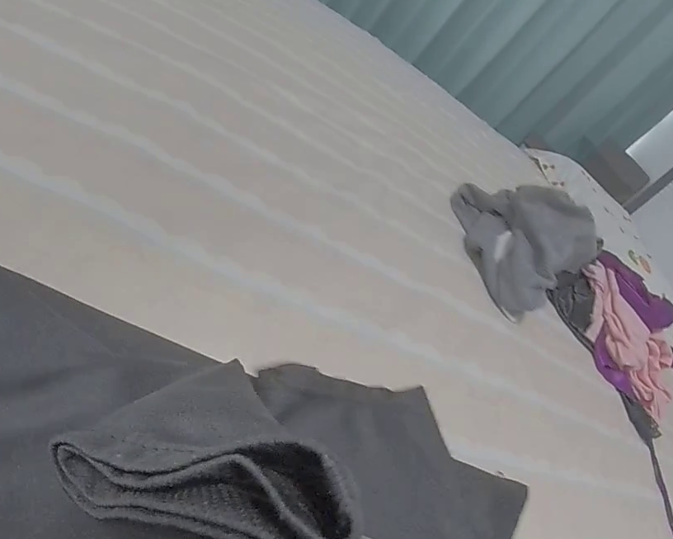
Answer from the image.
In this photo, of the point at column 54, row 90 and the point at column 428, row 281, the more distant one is the point at column 428, row 281.
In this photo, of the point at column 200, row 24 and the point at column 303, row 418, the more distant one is the point at column 200, row 24.
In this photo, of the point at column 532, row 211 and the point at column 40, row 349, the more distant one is the point at column 532, row 211.
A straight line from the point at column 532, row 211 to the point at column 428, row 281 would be 19.8 centimetres long.
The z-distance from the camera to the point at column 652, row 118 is 148.9 centimetres.
